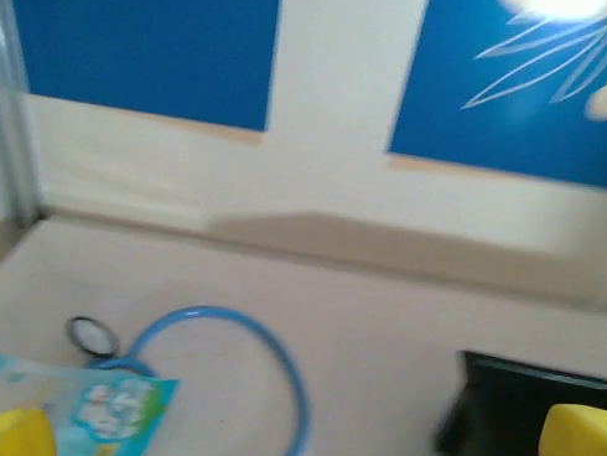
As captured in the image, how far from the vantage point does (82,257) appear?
0.49 metres

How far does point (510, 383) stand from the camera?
35.5 centimetres

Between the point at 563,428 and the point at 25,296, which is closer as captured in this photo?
the point at 563,428

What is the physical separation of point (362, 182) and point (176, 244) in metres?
0.21

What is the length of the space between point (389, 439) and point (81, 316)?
27.0cm

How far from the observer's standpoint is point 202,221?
559mm

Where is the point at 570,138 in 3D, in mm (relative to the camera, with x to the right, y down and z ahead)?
(257, -86, 478)

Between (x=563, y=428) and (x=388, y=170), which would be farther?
(x=388, y=170)

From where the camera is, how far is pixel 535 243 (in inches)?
21.38

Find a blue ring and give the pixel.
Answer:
(300, 407)

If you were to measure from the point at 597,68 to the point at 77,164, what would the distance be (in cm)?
52.3

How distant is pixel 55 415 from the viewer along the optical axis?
0.32 meters

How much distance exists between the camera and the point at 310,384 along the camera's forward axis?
405mm

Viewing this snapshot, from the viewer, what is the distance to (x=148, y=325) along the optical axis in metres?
0.43

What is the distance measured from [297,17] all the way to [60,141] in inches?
11.22

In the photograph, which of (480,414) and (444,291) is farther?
(444,291)

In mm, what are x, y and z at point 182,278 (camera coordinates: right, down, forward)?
(-123, 51, 491)

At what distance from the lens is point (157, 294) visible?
1.532 feet
